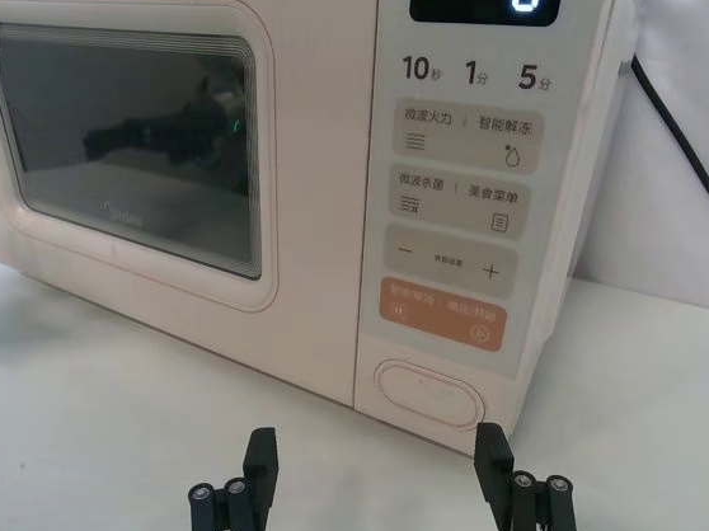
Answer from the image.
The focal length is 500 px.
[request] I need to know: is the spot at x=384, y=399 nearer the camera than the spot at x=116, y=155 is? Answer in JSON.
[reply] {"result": true}
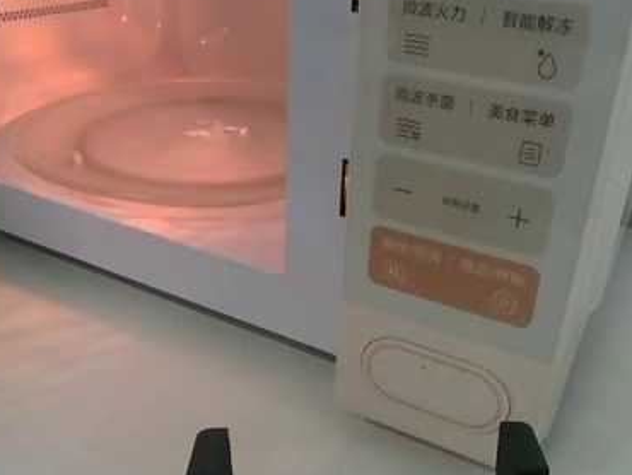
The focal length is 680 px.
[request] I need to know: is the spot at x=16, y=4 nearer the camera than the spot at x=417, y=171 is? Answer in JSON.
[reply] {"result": false}
